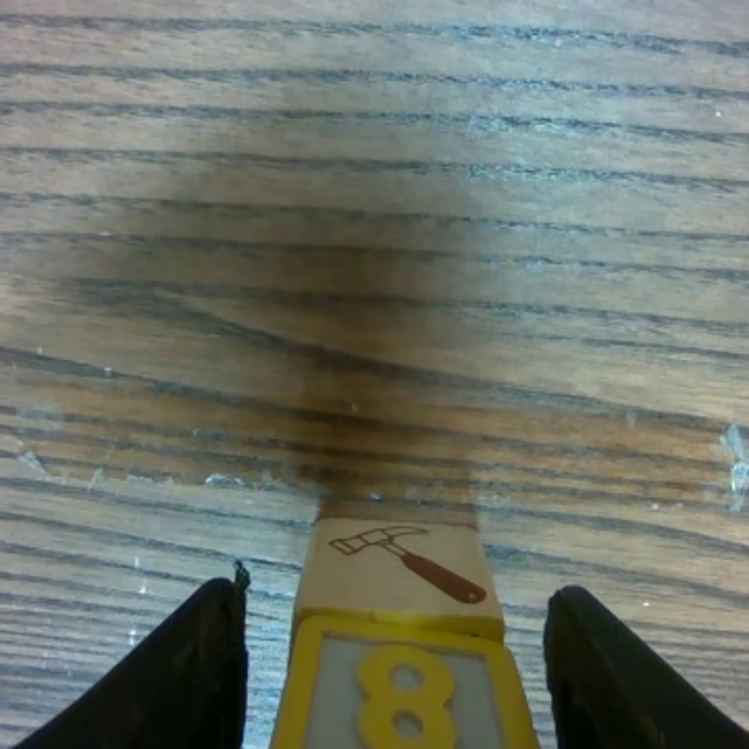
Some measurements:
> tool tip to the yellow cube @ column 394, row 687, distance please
Approximately 1.9 centimeters.
